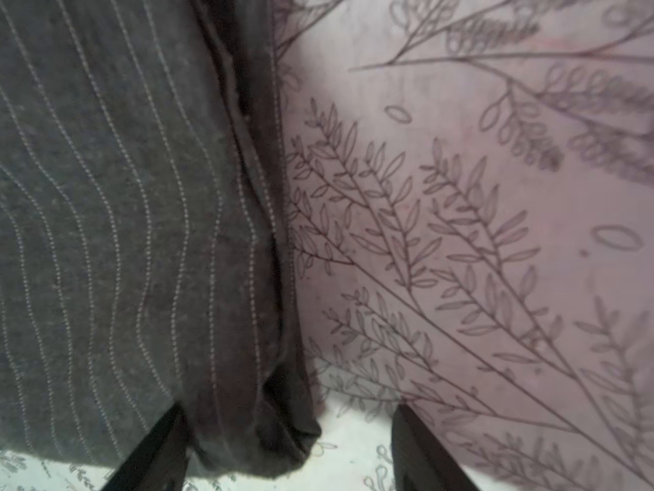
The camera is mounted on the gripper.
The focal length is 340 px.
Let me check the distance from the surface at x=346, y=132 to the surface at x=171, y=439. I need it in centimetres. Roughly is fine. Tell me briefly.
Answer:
It comes to 8 cm.
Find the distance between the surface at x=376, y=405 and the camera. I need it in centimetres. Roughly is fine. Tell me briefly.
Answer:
Depth: 10 cm.
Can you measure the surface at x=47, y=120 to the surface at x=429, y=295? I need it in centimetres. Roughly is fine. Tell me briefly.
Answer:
Straight line: 10 cm.
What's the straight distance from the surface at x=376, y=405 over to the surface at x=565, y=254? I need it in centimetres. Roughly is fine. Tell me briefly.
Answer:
Straight line: 6 cm.
